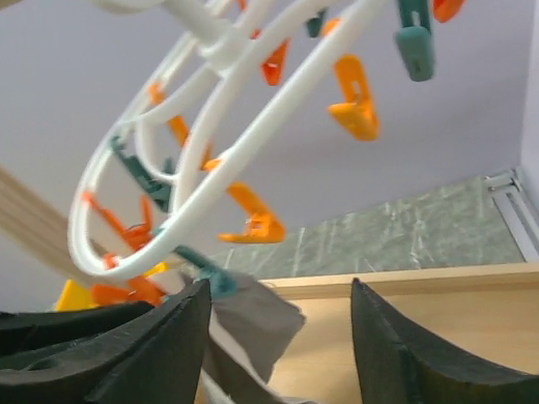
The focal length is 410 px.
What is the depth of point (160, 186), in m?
0.300
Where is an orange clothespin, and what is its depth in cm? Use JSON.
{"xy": [355, 115], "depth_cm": 20.8}
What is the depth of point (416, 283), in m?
0.588
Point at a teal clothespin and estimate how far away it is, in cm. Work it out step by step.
Location: (415, 35)
Edge pixels: (395, 39), (431, 35)
Size in pixels = sqrt((431 - 395)^2 + (39 - 35)^2) = 36 px
Real size: about 1.7 cm
Distance = focal length * real size / size in pixels = 410 * 1.7 / 36 = 19.4 cm
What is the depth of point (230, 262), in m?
0.792
